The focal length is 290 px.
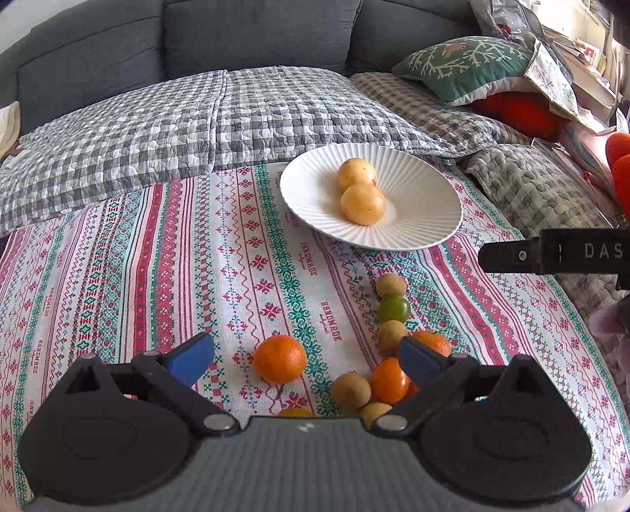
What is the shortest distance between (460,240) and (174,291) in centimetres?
31.3

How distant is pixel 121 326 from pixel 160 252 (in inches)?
3.81

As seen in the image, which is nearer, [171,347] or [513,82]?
[171,347]

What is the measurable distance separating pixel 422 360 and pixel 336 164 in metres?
0.321

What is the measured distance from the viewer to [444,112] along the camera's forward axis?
48.0cm

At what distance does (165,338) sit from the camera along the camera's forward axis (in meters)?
0.229

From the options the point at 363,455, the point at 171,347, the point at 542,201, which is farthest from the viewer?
the point at 542,201

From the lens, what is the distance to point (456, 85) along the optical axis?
1.457ft

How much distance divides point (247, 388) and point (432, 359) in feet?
0.491

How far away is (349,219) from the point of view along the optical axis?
31.6 cm

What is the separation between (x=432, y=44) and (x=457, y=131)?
56.4 cm

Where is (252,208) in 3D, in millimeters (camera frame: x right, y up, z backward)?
(-64, 74, -345)

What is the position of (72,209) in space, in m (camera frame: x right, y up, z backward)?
(-0.364, 0.094, -0.343)

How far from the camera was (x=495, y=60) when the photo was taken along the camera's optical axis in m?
0.389

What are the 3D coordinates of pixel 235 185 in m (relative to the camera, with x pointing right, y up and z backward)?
(-0.094, 0.112, -0.373)

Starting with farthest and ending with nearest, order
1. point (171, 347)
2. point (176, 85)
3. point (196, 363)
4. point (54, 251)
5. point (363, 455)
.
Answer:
point (176, 85) → point (54, 251) → point (171, 347) → point (196, 363) → point (363, 455)

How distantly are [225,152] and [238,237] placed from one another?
0.158 metres

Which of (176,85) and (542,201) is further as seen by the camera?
(176,85)

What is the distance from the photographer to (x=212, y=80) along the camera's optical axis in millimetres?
602

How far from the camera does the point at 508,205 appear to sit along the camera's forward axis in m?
0.367

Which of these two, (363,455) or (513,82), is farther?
(513,82)

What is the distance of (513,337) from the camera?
0.235 meters

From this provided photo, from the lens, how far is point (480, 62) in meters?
0.404
